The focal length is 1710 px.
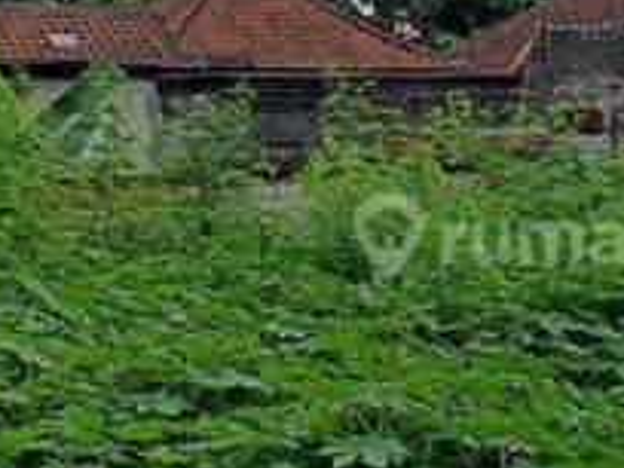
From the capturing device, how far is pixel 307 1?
2161cm

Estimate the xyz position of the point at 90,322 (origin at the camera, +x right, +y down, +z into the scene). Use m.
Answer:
(-0.67, 0.27, 5.40)

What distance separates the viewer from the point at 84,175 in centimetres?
775

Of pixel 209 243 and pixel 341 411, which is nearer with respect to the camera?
pixel 341 411

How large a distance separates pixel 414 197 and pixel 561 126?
136 inches

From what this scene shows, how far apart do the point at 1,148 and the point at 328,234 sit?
4.72 feet

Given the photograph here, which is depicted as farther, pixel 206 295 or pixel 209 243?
pixel 209 243

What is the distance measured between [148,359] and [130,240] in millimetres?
3135

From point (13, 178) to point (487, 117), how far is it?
6.26 meters

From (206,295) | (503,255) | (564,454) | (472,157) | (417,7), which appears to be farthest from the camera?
(417,7)

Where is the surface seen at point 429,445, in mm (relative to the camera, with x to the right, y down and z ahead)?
(281, 503, 4083)

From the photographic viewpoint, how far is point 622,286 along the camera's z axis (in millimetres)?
6630

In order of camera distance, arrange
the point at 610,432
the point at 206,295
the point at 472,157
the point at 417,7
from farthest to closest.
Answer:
the point at 417,7, the point at 472,157, the point at 206,295, the point at 610,432

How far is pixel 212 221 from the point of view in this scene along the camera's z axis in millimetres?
8082

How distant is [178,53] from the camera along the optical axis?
16.8 m

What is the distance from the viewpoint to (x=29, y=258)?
21.7 feet

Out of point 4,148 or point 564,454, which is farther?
point 4,148

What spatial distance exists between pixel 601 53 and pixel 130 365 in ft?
31.6

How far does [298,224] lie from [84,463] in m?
4.31

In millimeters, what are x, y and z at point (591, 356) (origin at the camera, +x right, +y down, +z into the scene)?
(980, 432, 5951)

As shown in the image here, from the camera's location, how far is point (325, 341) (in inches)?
200

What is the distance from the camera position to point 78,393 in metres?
4.42

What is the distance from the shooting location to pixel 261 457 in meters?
3.98
